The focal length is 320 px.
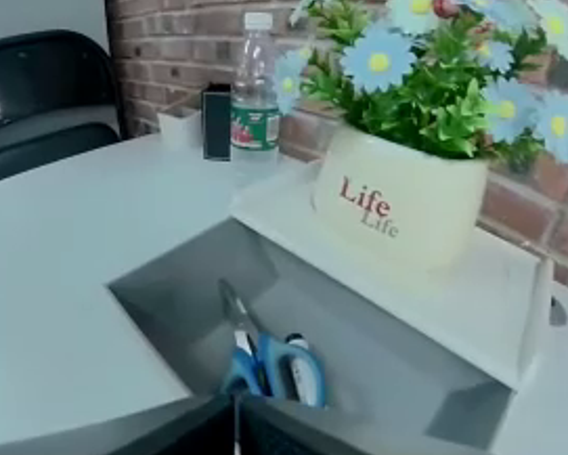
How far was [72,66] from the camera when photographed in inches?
24.70

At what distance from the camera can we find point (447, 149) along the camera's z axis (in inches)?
7.08

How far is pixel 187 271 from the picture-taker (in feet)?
0.81

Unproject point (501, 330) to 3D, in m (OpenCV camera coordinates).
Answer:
(0.139, 0.062, 0.177)

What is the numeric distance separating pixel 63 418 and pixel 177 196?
1.032ft

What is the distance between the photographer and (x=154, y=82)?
0.78 metres

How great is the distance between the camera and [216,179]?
473mm

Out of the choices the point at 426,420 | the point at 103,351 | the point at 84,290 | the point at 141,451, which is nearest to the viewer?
the point at 141,451

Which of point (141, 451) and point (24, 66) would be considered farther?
point (24, 66)

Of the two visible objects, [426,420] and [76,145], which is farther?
[76,145]

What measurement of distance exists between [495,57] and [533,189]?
11.34 inches

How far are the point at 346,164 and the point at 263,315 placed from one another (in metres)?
0.14

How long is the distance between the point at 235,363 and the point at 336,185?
145 mm

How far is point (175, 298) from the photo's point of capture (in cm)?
24.7

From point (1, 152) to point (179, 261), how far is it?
27.72 inches

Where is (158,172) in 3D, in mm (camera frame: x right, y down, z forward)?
(-201, -90, 481)

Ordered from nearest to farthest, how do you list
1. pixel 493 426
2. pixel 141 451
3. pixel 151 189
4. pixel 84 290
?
pixel 141 451 < pixel 493 426 < pixel 84 290 < pixel 151 189

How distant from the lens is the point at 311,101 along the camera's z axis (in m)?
0.51

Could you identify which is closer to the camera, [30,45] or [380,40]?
[380,40]

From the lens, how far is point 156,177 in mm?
469

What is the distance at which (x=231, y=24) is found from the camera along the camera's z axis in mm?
545

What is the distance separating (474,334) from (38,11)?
0.97m

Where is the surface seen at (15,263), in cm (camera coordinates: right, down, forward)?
(-29.5, 3.7, 27.6)
